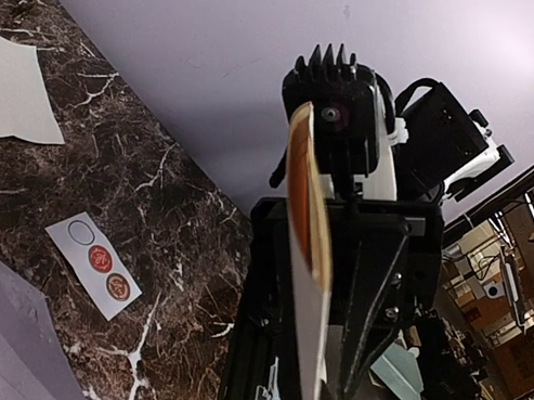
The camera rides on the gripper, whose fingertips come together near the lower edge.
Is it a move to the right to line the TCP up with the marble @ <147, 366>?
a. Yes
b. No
b
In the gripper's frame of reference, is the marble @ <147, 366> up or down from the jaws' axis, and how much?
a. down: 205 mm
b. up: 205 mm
a
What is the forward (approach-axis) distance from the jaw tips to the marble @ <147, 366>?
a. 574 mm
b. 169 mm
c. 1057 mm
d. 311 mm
b
